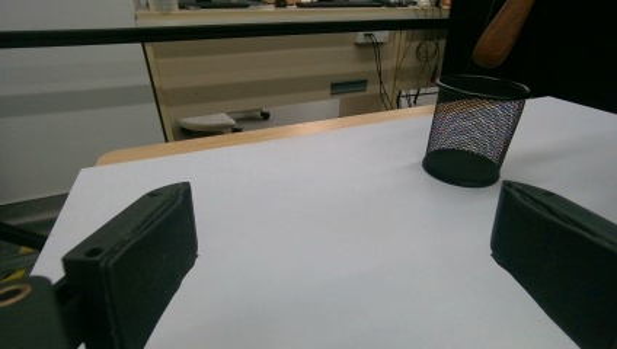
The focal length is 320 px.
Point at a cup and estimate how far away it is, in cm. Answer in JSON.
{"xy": [480, 101], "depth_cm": 28.8}
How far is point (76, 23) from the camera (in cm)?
103.0
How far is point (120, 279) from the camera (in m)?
0.062
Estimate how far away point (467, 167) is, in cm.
32.4
